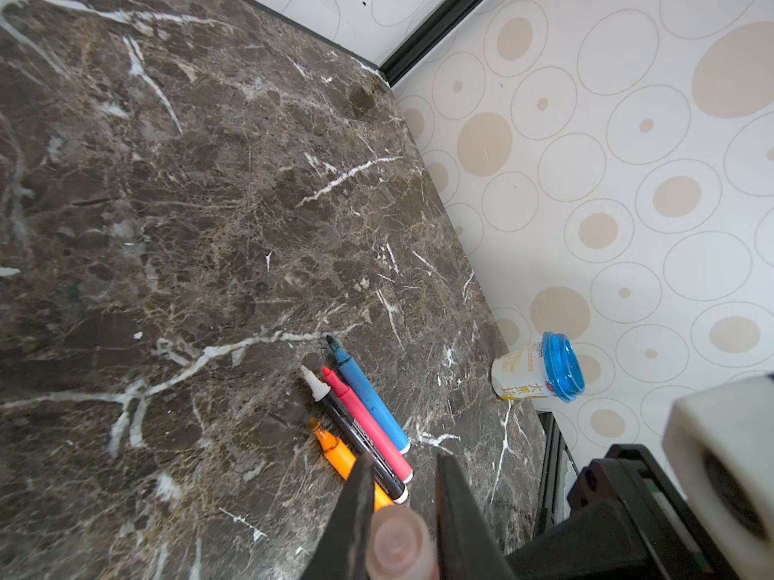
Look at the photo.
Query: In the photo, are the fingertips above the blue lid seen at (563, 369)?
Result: no
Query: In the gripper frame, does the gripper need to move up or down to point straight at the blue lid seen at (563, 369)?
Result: down
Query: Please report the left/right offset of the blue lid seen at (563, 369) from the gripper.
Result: right: 21.7 cm
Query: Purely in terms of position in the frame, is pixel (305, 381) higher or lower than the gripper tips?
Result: higher
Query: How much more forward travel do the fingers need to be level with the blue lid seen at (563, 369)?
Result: approx. 28.5 cm
